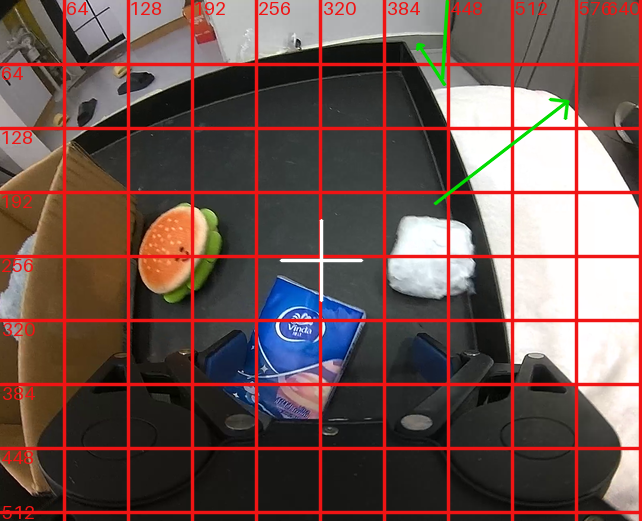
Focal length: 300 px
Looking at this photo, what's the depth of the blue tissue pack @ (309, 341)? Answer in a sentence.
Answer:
Its depth is about 140 millimetres.
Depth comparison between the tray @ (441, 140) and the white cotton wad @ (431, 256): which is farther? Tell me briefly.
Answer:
The tray, by depth.
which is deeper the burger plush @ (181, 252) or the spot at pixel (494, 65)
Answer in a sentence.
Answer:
I'd go with the spot at pixel (494, 65).
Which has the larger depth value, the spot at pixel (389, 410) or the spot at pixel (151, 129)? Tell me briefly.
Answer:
Probably the spot at pixel (151, 129).
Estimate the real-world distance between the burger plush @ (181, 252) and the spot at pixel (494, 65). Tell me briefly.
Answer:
Approximately 1173 millimetres.
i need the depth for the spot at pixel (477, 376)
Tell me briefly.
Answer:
73 millimetres or so.
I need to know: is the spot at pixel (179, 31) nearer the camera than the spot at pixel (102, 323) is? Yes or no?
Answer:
No.
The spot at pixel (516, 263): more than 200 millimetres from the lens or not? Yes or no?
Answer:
No.
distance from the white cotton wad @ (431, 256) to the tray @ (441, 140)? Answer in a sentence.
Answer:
They're about 89 millimetres apart.
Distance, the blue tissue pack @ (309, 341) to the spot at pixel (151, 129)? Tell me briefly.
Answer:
roughly 269 millimetres
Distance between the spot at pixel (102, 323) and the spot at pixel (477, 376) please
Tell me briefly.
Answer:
About 190 millimetres.
